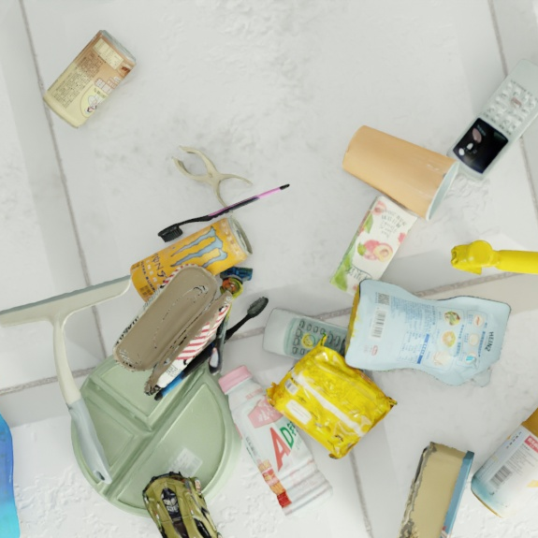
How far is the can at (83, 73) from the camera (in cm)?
106.8
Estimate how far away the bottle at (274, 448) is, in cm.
106.2
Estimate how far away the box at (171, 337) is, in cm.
103.4
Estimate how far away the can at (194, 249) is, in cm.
106.4
